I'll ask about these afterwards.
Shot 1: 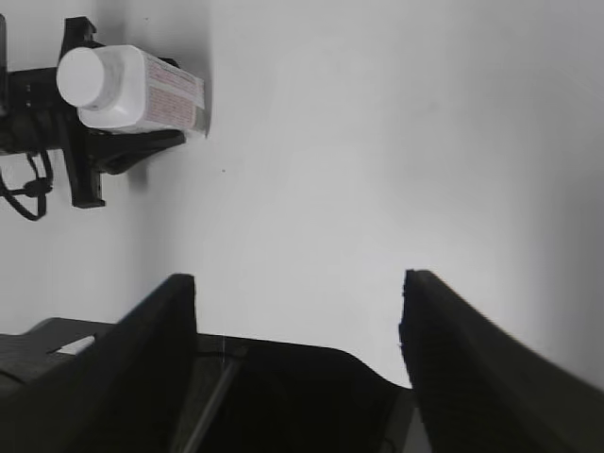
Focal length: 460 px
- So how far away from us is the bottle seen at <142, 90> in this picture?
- Somewhere near 32 cm.
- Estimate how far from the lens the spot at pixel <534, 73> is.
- 33 cm.
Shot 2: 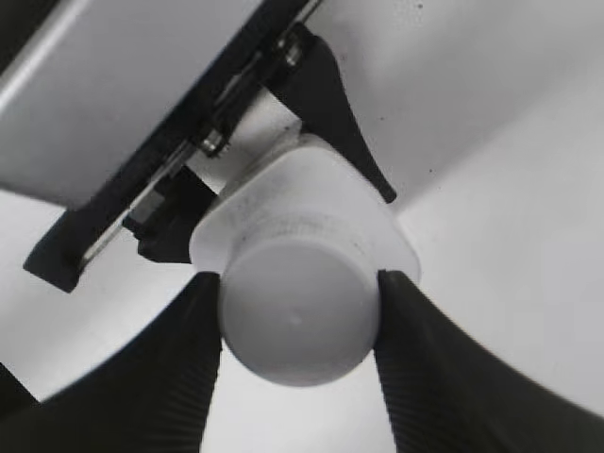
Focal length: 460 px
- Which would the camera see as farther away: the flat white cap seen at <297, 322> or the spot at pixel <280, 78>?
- The spot at pixel <280, 78>, by depth.
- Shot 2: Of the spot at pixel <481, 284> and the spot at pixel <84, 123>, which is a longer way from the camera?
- The spot at pixel <481, 284> is further away.
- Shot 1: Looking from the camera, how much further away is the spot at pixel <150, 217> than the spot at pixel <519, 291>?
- 11 cm, approximately.
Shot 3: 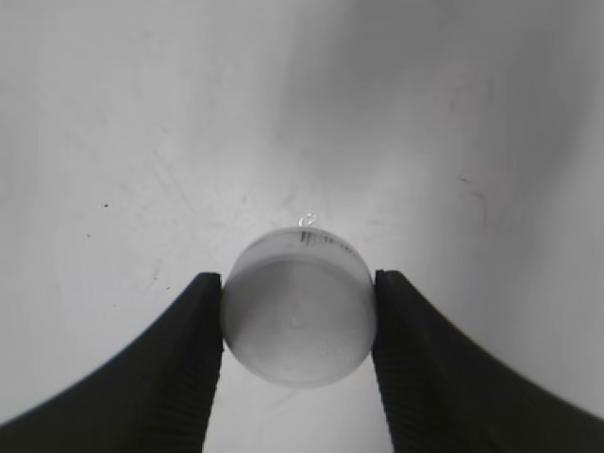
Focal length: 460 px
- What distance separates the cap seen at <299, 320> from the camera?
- 11 cm from the camera.
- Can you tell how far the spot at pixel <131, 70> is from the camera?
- 18 cm.
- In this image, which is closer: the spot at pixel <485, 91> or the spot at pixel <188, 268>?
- Going with the spot at pixel <485, 91>.
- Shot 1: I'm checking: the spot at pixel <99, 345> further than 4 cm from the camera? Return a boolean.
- true
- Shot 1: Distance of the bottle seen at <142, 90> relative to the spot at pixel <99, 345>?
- Roughly 27 cm.
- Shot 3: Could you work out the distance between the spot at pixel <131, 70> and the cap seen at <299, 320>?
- Around 13 cm, point to point.
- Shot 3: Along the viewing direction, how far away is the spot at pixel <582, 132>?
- The depth is 17 cm.
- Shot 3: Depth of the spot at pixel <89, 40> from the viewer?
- 18 cm from the camera.
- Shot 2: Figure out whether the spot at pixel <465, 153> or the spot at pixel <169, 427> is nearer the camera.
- Looks like the spot at pixel <169, 427>.
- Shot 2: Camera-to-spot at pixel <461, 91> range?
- I'd say 21 cm.
